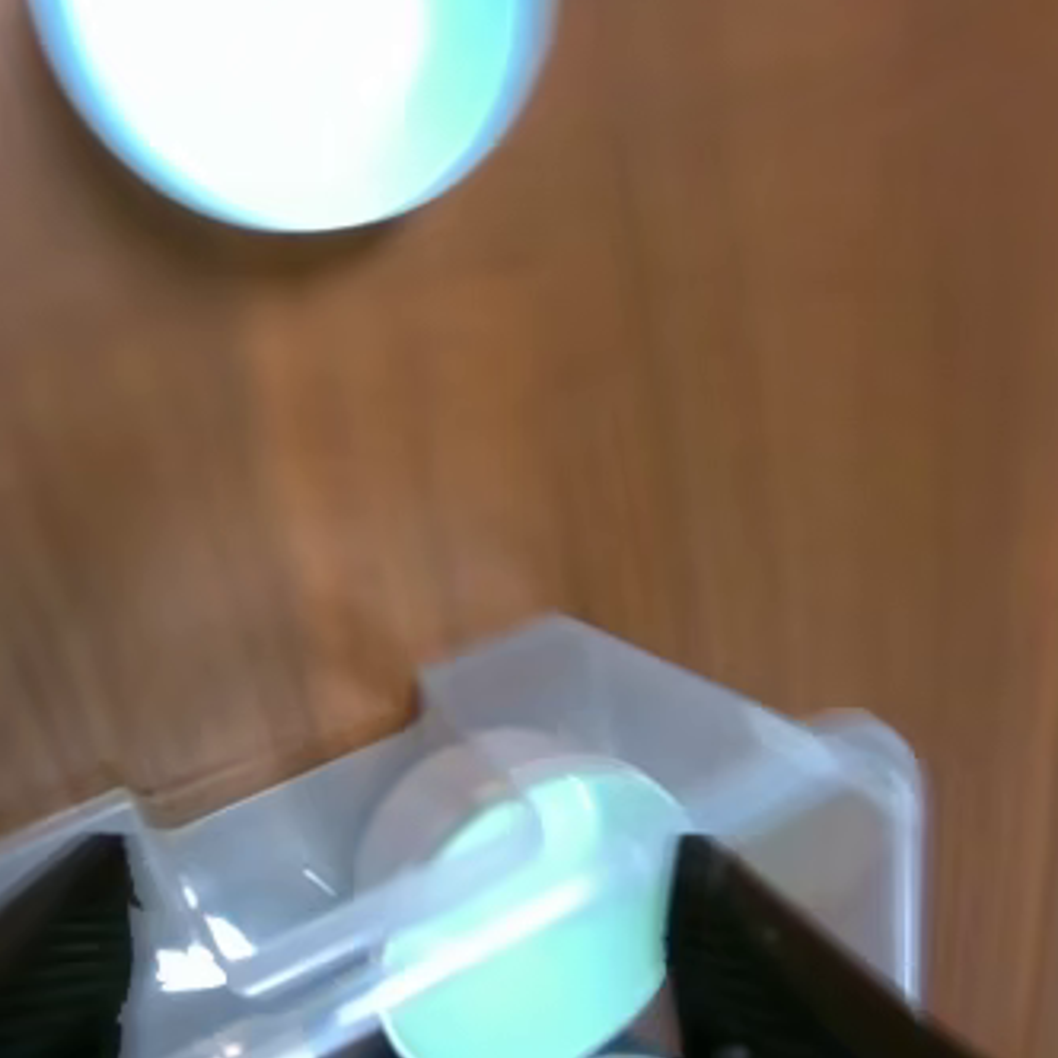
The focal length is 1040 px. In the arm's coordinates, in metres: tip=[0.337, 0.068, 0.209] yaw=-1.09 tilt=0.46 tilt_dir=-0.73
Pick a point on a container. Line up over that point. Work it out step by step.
Container: pixel (266, 995)
Going straight down, the gripper lands at: (71, 420)
Offset right in the image ≈ 0.017 m
Offset up in the image ≈ -0.105 m
Image right, in the arm's axes = (cos(yaw), sin(yaw)) = (cos(-1.09), sin(-1.09)) = (0.462, -0.887)
Image up, in the arm's axes = (-sin(yaw), cos(yaw)) = (0.887, 0.462)
Move = offset right · image right + offset up · image up = 0.017 · (0.462, -0.887) + (-0.105) · (0.887, 0.462) = (-0.085, -0.064) m
New position = tip + move = (0.337, 0.068) + (-0.085, -0.064) = (0.252, 0.004) m
Length of the move = √((-0.085)² + (-0.064)²) = 0.106 m
Already lined up (within 0.02 m)? 0.106 ≥ 0.02, so no
